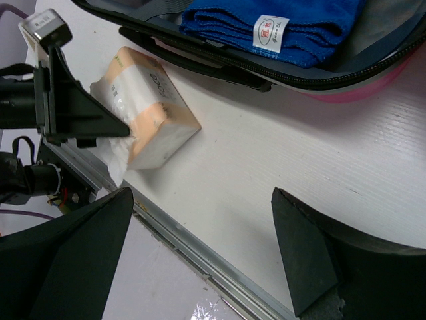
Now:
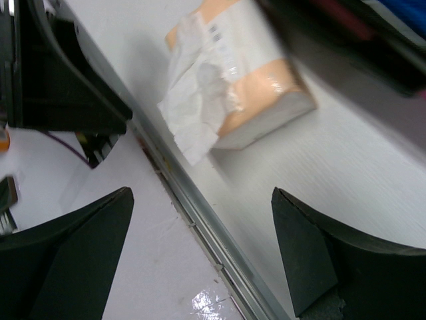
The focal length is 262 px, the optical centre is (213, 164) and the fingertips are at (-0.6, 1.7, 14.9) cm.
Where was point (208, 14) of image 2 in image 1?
[109, 79]
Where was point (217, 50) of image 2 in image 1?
[116, 102]
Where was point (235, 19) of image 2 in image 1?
[125, 80]
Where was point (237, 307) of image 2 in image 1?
[229, 305]
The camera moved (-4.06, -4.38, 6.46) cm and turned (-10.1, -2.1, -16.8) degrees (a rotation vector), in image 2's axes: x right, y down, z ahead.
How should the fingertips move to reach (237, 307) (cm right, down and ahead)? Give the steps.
Match in image 1: (229, 305)
Lens distortion: small
Corrected for the turn = (229, 305) rotated by (10.1, 2.1, 16.8) degrees = (205, 251)
Parallax in y = 251 - 307 = -56 px
Pixels from centre = 251 - 164 = 87 px
Depth = (focal length * move down - pixels from centre * move ahead) / parallax = (262 * (-4.38) - 87 * 6.46) / (-56) = (-1147.56 - 562.02) / (-56) = -1709.58 / (-56) = 30.5 cm
Right of the camera ~ 2.8 cm
Down from the camera ~ 16.9 cm
From the fingertips = (right, down, depth) - fingertips = (2.8, 16.9, 30.5) - (-0.6, 1.7, 14.9) = (3.4, 15.2, 15.6) cm
Is that point where the fingertips would close? no
